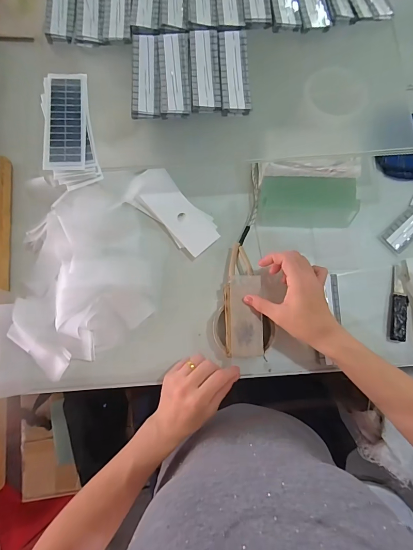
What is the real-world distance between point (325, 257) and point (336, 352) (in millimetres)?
166

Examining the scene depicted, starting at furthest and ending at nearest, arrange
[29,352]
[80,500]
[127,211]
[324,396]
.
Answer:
1. [324,396]
2. [127,211]
3. [29,352]
4. [80,500]

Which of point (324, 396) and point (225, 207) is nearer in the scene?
point (225, 207)

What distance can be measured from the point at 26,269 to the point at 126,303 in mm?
179

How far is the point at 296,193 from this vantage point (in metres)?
0.48

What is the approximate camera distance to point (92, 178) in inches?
16.52

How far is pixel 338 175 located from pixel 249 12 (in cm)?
27.4

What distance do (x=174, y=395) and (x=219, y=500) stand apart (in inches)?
5.52

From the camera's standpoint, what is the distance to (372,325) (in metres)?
0.47

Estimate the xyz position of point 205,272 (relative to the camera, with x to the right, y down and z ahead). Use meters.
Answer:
(-0.002, -0.004, 0.490)

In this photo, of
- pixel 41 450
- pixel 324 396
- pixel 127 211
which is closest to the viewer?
pixel 127 211

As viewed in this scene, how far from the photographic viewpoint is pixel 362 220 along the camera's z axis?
500mm

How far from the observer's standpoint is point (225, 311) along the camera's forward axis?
0.45 meters

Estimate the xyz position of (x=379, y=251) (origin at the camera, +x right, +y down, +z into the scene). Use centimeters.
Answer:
(27.2, -3.7, 48.8)

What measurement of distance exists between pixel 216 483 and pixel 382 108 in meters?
0.52

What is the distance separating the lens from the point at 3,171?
50.9cm

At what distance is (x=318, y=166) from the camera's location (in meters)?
0.45

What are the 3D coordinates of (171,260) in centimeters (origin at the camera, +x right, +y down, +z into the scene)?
(-5.5, -2.2, 48.9)

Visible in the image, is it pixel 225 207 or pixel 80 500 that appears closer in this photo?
pixel 80 500

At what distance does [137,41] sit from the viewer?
0.45m

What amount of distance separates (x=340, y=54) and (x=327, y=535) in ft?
1.90

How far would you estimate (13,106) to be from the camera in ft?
1.92

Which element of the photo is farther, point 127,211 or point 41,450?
point 41,450
